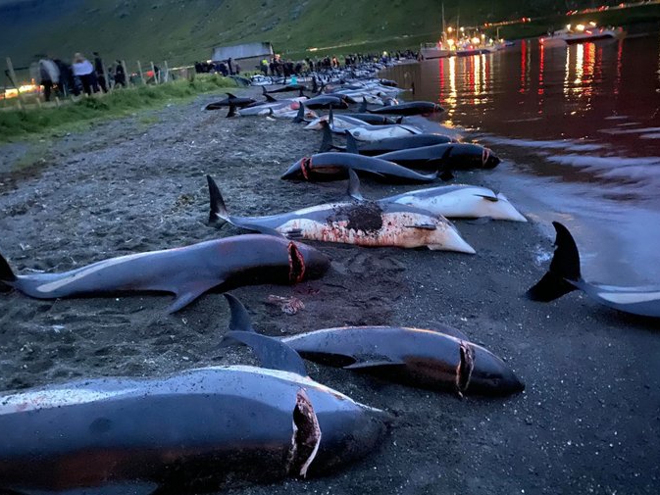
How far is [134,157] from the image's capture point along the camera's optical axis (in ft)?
36.4

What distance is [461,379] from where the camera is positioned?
3480 millimetres

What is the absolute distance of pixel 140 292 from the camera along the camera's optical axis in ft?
15.3

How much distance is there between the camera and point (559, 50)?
5659 centimetres

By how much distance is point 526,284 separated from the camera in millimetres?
5223

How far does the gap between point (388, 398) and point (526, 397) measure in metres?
1.00

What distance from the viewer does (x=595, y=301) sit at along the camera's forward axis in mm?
4729

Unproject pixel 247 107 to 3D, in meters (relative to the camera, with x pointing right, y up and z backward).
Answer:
(-3.54, 6.02, -20.29)

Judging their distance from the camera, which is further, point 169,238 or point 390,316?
point 169,238

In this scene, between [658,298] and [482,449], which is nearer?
[482,449]

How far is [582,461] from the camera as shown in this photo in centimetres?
293

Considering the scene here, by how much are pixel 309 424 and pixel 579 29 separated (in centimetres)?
8160

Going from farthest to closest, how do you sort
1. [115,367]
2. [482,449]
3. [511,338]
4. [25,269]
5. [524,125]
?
[524,125]
[25,269]
[511,338]
[115,367]
[482,449]

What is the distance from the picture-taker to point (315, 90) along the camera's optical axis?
29.6 metres

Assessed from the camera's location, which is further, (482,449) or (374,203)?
(374,203)

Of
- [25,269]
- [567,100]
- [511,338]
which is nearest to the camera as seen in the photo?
[511,338]

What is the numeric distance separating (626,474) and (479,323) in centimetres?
177

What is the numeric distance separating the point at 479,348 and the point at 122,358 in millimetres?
2770

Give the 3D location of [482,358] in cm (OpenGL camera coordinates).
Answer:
(112, -82, -353)

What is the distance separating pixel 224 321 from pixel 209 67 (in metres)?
57.2

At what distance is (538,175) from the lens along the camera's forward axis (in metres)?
9.10

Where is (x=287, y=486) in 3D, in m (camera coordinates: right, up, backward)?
(-0.23, -1.31, -2.60)

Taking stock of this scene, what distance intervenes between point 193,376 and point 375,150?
28.4ft
